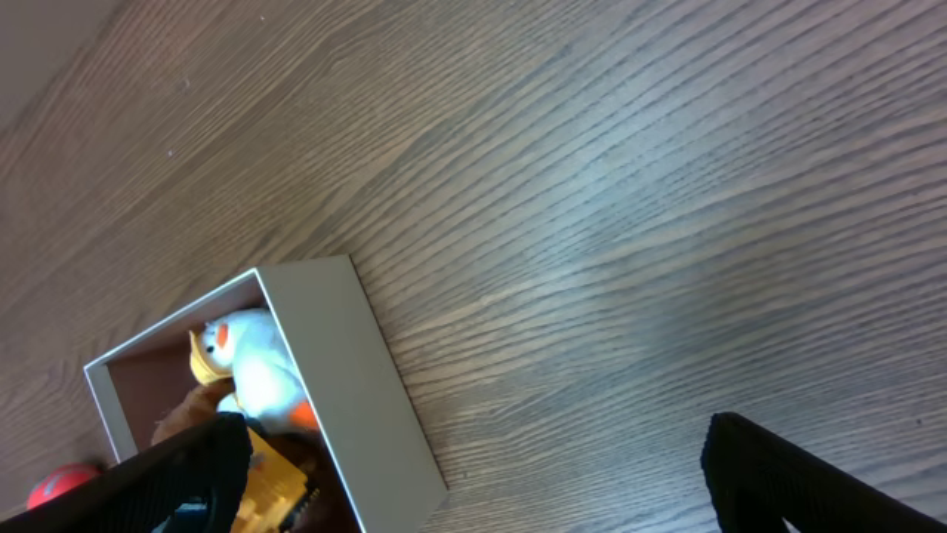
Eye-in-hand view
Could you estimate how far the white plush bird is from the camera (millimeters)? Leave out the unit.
334
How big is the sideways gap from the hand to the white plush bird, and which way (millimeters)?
left by 160
